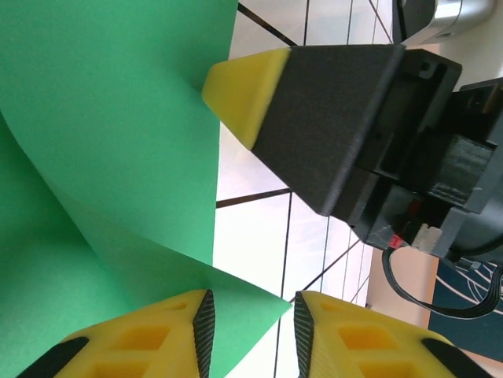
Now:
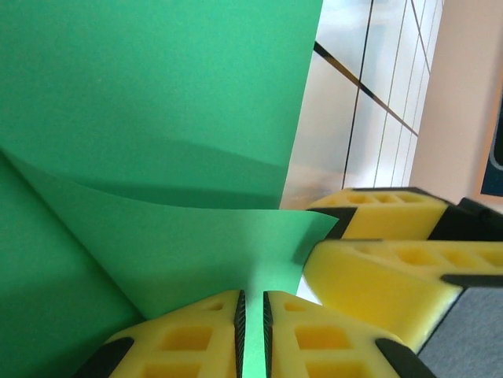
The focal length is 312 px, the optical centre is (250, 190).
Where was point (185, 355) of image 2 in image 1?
on the gripper
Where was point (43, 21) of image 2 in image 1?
out of view
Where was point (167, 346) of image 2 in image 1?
on the gripper
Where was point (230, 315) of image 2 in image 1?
on the gripper
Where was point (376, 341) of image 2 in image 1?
on the gripper
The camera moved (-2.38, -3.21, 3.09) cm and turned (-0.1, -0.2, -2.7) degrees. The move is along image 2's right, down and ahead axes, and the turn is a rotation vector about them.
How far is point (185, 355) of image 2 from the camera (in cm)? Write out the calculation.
In image 1: it moves with the camera, so can't triangulate
Depth by eye ≈ 5.9 cm
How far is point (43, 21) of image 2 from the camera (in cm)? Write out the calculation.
In image 1: out of view, so can't triangulate
Depth by eye ≈ 4.8 cm
